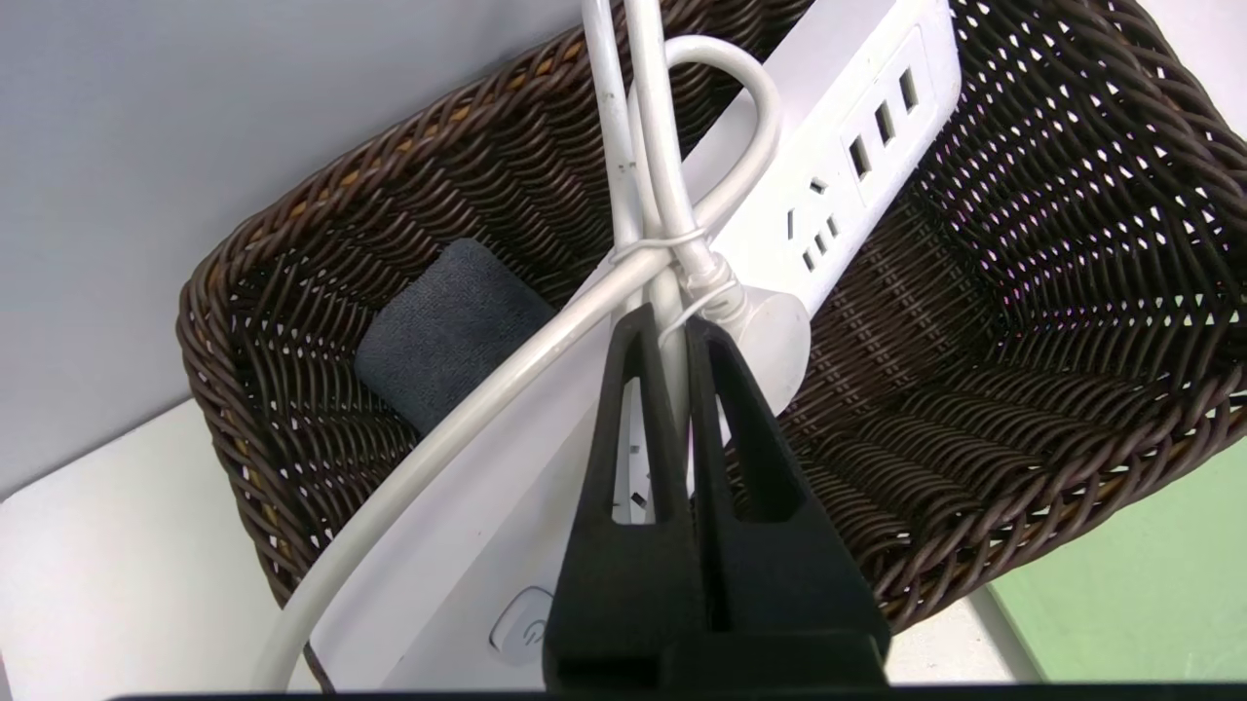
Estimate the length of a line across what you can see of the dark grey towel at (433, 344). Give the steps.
Real span: about 6.5 cm
Opposite edges: (380, 396), (510, 272)
Span in the image = sqrt((510 - 380)^2 + (396 - 272)^2) = 180 px
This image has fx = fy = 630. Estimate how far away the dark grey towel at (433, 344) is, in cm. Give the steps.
Depth = focal length * real span / span in the image = 630 * 6.5 / 180 = 22.8 cm
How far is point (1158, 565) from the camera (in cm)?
24.3
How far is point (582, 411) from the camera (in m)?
0.160
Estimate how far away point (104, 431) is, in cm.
31.6
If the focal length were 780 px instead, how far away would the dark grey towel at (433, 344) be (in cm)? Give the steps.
Depth = focal length * real span / span in the image = 780 * 6.5 / 180 = 28.2 cm
